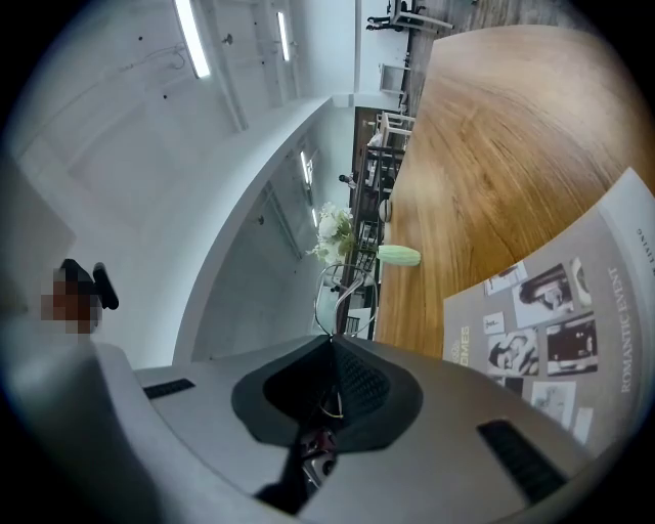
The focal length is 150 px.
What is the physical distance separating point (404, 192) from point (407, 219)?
0.168 m

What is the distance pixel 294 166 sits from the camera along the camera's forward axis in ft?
14.508

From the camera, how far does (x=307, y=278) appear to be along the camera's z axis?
5623 millimetres

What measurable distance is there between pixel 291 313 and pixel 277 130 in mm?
5176

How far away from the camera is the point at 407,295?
1.484ft

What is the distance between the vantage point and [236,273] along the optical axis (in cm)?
316.2

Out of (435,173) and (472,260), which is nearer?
(472,260)

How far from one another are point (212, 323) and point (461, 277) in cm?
366.6

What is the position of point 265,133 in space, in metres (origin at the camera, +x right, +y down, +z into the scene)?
(-1.075, -2.217, 2.098)

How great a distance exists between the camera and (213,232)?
1255mm

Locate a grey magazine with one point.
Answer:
[553, 328]

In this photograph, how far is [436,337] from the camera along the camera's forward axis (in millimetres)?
257

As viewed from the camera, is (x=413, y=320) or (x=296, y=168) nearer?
(x=413, y=320)

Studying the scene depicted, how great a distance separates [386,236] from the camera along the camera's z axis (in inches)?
36.25

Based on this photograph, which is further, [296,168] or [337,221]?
[296,168]

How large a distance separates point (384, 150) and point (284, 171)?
317.2cm

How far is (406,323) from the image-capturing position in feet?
1.354

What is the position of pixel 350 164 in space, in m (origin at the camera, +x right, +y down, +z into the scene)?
(0.762, -3.400, 4.798)
